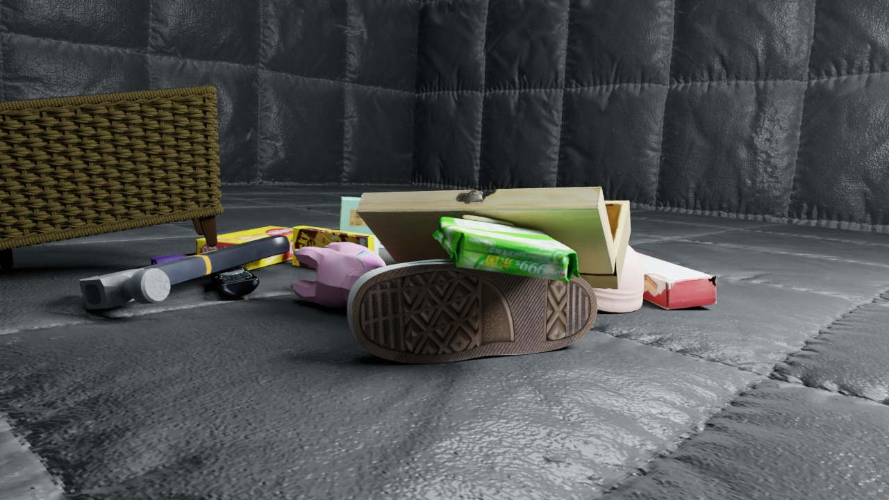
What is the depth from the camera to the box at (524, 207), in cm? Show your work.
Edges: (359, 215), (630, 215)
Actual span parallel to the image plane ≈ 30.4 cm
Span in pixels = 630 − 359 = 271 px
Focal length ≈ 640 px
Distance from the camera = focal length × actual span / span in pixels = 640 × 30.4 / 271 = 71.8 cm
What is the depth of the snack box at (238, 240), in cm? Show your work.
Edges: (196, 251), (292, 234)
Actual span parallel to the image plane ≈ 15.5 cm
Span in pixels = √((292 − 196)² + (251 − 234)²) = 97 px
Distance from the camera = focal length × actual span / span in pixels = 640 × 15.5 / 97 = 102.3 cm
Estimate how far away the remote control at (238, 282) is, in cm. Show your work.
Edges: (215, 289), (258, 278)
Actual span parallel to the image plane ≈ 5.6 cm
Span in pixels = √((258 − 215)² + (289 − 278)²) = 44 px
Distance from the camera = focal length × actual span / span in pixels = 640 × 5.6 / 44 = 81.5 cm
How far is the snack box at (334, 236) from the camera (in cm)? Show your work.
Edges: (292, 246), (375, 246)
Actual span parallel to the image plane ≈ 12.5 cm
Span in pixels = 375 − 292 = 83 px
Distance from the camera = focal length × actual span / span in pixels = 640 × 12.5 / 83 = 96.4 cm
